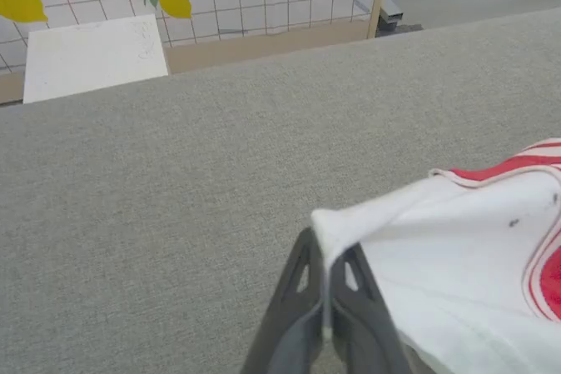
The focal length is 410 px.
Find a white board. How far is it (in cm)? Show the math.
Pixel: (86, 57)
Opposite edges: (26, 68), (160, 41)
Apparent size = √((160 − 26)² + (68 − 41)²) = 137 px
True size ≈ 21.8 cm
Distance = focal length × true size / apparent size = 410 × 21.8 / 137 = 65.2 cm
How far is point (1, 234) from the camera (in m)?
0.24
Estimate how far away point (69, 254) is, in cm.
23.2
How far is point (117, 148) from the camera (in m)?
0.28
